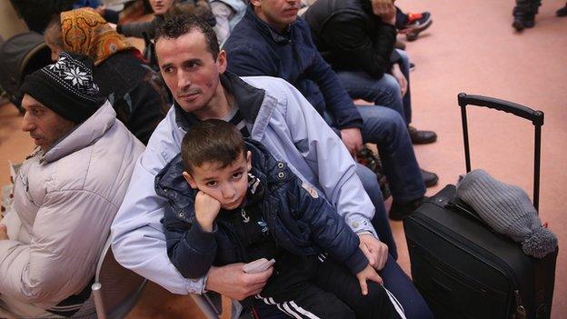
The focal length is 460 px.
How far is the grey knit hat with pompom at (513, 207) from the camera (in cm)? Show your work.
Edge pixels: (469, 172), (552, 252)
True size ≈ 32.6 cm
Size in pixels = √((552 - 469)² + (252 - 172)²) = 115 px
Distance = focal length × true size / size in pixels = 460 × 32.6 / 115 = 130.4 cm
